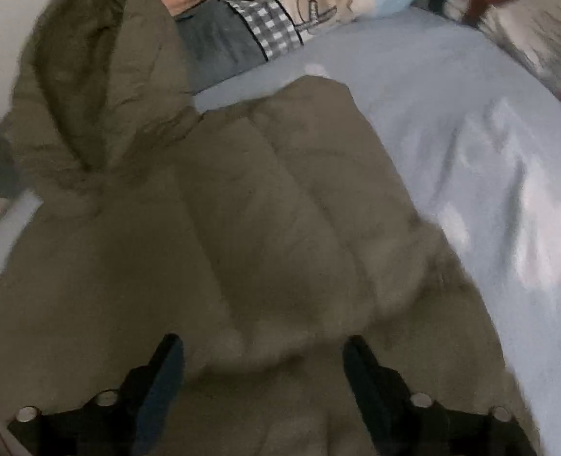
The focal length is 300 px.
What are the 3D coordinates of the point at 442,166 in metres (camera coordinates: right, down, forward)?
(0.122, -0.049, 0.200)

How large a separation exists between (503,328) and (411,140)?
6.16 inches

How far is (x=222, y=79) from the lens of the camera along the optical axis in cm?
34.6

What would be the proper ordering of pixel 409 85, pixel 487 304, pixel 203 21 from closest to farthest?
pixel 487 304 → pixel 409 85 → pixel 203 21

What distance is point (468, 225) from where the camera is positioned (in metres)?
0.172

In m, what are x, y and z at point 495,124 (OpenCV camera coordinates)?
(0.193, -0.099, 0.208)

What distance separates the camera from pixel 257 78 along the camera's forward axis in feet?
1.081

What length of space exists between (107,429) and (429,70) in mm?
376

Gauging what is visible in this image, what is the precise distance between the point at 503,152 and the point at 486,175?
1.40 inches

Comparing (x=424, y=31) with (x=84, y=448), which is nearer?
(x=84, y=448)

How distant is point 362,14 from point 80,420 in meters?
0.546

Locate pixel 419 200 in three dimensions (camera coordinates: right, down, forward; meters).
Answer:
(0.096, -0.021, 0.192)

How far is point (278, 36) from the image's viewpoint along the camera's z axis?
36.5cm

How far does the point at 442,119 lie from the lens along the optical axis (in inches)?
8.84

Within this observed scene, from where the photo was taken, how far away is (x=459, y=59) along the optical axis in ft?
0.909

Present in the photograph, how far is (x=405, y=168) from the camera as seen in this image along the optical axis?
208mm

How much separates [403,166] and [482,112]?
0.379ft

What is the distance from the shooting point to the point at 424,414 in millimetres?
61

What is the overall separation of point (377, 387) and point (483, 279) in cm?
12.3

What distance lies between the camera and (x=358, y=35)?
0.341 m

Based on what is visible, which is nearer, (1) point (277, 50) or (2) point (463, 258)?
(2) point (463, 258)

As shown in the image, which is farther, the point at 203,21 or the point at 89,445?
the point at 203,21

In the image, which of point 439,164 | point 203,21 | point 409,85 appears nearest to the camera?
point 439,164
